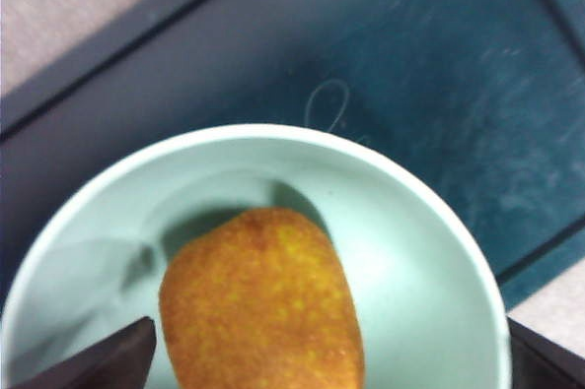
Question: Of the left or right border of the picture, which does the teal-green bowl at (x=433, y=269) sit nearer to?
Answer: right

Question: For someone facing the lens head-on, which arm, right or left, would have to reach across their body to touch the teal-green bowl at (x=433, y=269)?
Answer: right

